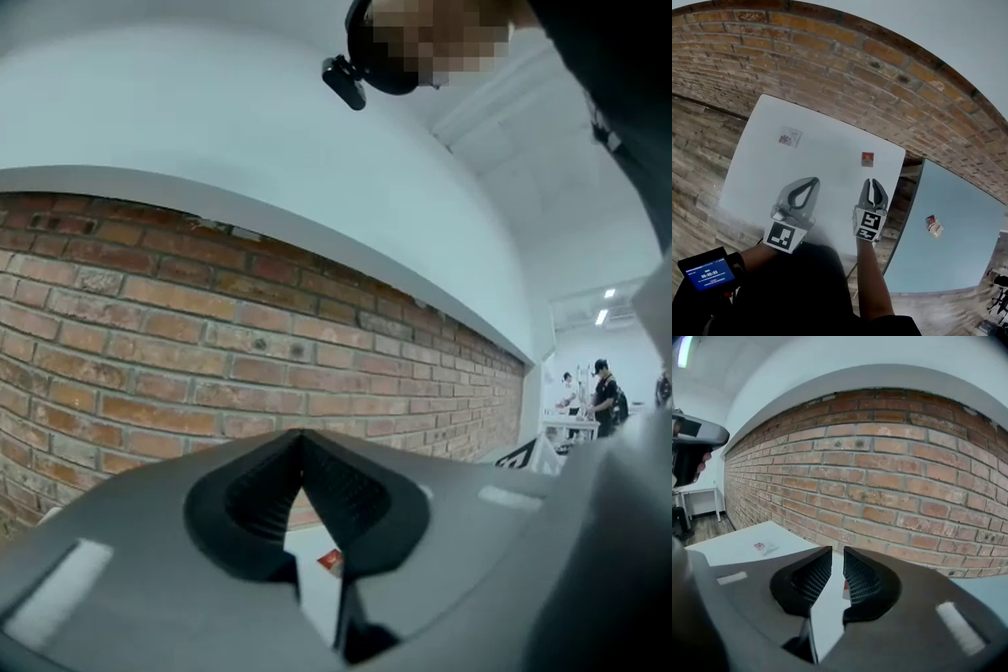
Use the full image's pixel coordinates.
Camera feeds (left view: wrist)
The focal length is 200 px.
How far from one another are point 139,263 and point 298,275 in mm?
350

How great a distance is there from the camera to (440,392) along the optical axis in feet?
2.415

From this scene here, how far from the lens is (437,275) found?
0.546 metres

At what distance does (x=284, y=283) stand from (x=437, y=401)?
2.254 ft

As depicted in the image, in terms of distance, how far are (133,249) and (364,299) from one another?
577mm

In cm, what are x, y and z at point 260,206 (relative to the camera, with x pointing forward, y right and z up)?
(29.7, -12.5, 22.9)

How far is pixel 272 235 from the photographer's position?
0.380 metres

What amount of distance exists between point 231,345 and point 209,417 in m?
0.150

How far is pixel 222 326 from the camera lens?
355mm

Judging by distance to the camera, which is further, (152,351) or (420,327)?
(420,327)

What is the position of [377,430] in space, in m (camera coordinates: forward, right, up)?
(0.543, 0.124, -0.265)

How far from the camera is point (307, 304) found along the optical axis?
0.466 metres

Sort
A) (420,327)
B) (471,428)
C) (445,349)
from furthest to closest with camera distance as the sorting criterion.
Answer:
(471,428) > (445,349) > (420,327)

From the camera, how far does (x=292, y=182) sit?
0.322 meters

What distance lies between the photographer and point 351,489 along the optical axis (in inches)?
2.75

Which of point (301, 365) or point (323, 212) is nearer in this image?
point (323, 212)

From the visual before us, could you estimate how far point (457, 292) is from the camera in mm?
608

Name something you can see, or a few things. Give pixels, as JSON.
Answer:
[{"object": "red packet", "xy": [331, 561]}]
